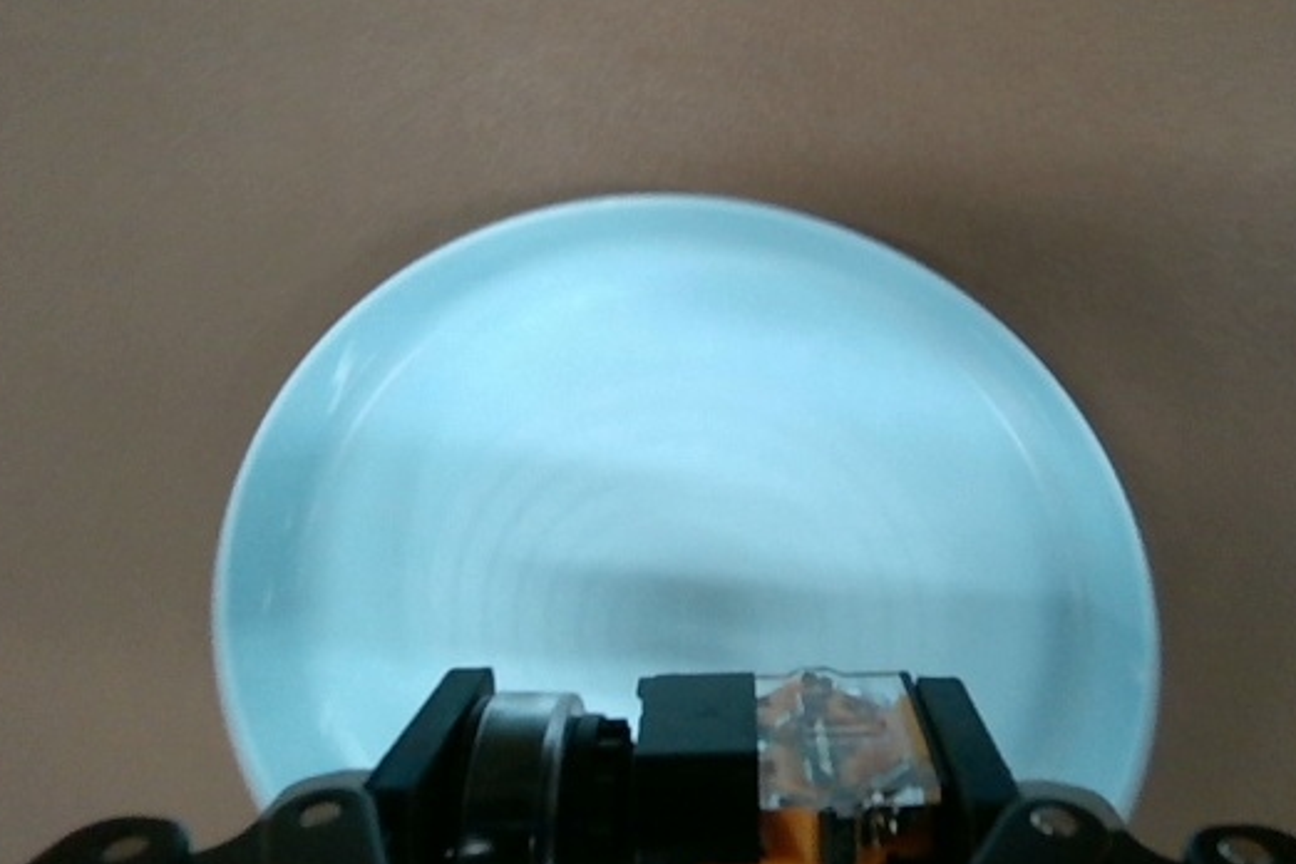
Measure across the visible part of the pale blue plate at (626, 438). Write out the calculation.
Real size ≈ 17.0 cm
Edges: (233, 496), (1127, 506)
Size in pixels = √((1127 − 233)² + (506 − 496)²) = 894 px
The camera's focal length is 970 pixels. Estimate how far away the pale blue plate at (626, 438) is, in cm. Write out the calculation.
Depth = focal length × real size / size in pixels = 970 × 17.0 / 894 = 18.4 cm
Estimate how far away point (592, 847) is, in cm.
12.3
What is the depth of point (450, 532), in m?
0.196
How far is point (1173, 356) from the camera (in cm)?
18.6
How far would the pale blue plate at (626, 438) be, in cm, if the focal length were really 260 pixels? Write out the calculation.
Depth = focal length × real size / size in pixels = 260 × 17.0 / 894 = 4.9 cm
